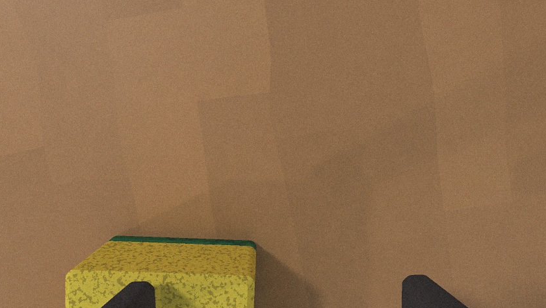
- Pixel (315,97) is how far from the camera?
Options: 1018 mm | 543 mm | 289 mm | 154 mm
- 154 mm
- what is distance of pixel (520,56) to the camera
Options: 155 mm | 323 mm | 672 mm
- 155 mm
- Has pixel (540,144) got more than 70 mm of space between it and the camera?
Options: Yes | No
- Yes
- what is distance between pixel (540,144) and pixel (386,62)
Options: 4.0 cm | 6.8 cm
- 6.8 cm
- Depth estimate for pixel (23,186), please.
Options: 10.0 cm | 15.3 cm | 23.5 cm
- 15.3 cm
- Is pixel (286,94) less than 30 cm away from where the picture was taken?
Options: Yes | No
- Yes
